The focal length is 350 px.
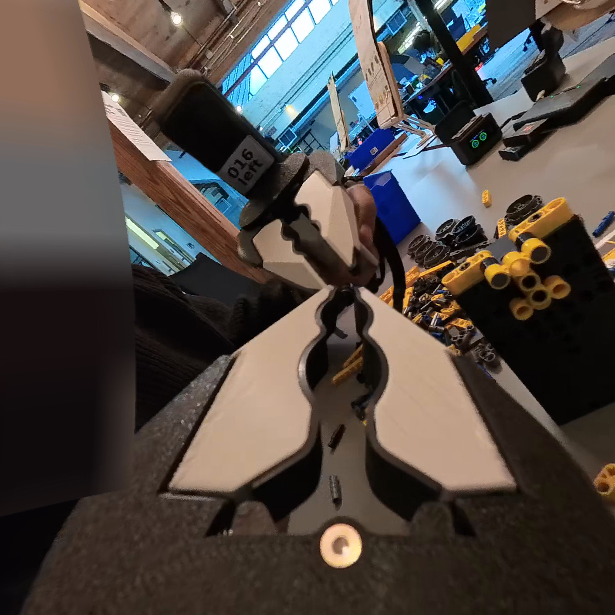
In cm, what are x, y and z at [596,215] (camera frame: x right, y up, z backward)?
(24.7, 7.8, -27.1)

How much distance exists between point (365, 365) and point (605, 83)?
1.806ft

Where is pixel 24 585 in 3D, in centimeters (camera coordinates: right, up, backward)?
(-16.5, -16.6, -22.5)

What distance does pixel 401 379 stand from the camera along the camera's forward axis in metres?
0.09

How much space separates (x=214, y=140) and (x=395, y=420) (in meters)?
0.25

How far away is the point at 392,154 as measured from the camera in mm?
1844

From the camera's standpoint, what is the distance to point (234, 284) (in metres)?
1.61

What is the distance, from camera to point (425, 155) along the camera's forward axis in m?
1.15

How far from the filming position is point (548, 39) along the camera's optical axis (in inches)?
21.28

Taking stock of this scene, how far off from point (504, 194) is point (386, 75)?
972mm

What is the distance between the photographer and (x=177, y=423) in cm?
7.9

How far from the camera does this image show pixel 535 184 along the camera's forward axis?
1.280ft

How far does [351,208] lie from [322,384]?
282 mm

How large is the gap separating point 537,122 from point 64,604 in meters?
0.63

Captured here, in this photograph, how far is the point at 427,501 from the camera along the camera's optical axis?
62 millimetres

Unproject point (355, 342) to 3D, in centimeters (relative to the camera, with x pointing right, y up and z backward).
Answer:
(6.8, -4.7, -45.5)

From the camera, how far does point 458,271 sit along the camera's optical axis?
0.15 m
